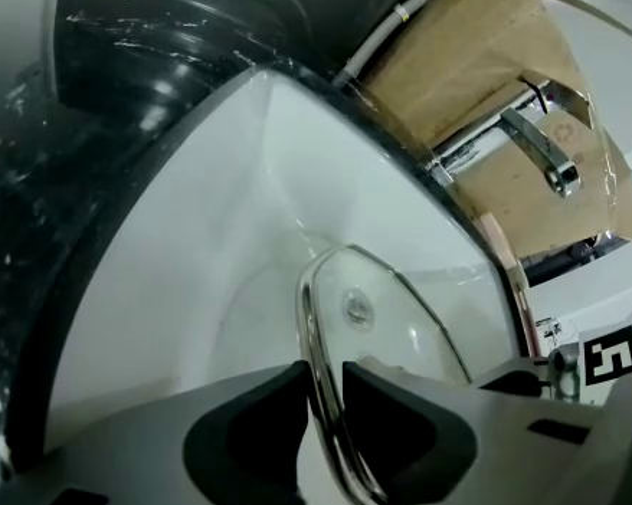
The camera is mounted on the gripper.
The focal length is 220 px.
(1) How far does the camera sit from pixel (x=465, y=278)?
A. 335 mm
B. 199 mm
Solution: A
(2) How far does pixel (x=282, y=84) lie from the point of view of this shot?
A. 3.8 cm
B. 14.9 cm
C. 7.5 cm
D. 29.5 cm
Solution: B
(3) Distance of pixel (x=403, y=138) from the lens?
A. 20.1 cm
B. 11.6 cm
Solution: A
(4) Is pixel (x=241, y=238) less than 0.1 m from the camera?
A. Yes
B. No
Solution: B
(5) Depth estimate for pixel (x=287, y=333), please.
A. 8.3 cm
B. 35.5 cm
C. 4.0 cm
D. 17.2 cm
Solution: D
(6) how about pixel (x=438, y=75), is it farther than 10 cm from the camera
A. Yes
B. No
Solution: A
